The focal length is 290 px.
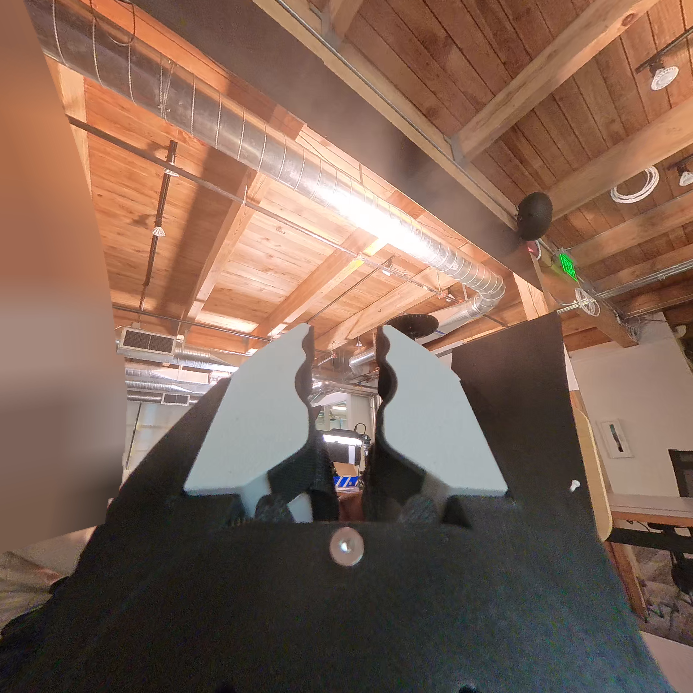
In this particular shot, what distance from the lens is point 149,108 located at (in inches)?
56.77

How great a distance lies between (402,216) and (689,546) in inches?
92.52

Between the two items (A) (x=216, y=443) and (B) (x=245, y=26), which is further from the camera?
(B) (x=245, y=26)

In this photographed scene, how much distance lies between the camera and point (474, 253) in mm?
3317

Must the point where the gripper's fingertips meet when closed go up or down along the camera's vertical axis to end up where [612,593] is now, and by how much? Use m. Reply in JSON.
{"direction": "down", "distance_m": 0.049}

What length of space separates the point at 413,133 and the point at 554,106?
120.4 cm

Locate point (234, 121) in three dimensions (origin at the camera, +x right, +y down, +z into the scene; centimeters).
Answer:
(-60.2, -120.2, 155.6)

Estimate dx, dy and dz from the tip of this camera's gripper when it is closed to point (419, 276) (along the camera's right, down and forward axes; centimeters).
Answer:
(102.6, -96.7, 391.5)

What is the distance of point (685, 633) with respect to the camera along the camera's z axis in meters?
1.694

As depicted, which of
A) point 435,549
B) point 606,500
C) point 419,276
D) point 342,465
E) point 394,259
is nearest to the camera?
point 435,549

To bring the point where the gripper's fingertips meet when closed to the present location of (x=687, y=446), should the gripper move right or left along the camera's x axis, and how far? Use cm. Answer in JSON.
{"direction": "right", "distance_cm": 557.4}

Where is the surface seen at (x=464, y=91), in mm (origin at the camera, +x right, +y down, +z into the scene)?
(855, -1846, 2102)

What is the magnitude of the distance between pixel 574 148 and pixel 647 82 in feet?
1.673

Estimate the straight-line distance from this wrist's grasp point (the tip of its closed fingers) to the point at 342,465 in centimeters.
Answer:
241.9

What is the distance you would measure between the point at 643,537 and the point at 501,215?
2461mm

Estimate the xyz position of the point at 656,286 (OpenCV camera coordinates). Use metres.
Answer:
(4.986, -0.961, 4.678)

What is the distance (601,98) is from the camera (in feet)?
7.146

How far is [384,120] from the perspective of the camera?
1.774 m

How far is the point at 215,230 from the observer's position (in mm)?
3262

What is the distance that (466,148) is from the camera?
226.5 centimetres

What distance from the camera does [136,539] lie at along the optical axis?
0.054 metres

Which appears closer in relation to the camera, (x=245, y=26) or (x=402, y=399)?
(x=402, y=399)

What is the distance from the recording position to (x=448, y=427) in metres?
0.077

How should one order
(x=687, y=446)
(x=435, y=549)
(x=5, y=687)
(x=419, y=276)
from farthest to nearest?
1. (x=687, y=446)
2. (x=419, y=276)
3. (x=5, y=687)
4. (x=435, y=549)

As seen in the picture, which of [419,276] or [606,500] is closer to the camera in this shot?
[606,500]

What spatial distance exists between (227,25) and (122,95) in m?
0.604

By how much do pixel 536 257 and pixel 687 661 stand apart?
124.09 inches
